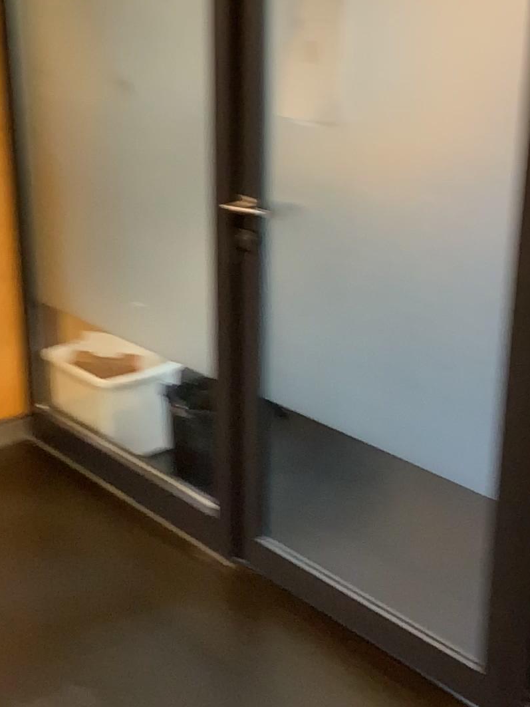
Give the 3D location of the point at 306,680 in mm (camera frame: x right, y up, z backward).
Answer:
(98, -757, -2493)

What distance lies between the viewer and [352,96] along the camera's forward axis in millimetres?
2266

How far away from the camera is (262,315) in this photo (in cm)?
273

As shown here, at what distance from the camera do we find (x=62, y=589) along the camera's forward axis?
2.84 metres

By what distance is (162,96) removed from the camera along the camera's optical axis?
2.87m

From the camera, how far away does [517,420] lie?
2.13m

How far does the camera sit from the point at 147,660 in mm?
2552

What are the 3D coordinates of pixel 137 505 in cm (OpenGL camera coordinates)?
(-39, -46, -326)

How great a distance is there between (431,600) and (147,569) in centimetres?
77

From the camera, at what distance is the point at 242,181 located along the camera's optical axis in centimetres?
248

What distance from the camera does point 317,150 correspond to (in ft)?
7.85

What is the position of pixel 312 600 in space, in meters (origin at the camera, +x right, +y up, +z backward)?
(0.12, -0.64, -2.77)

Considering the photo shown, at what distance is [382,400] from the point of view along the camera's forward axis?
2444 millimetres
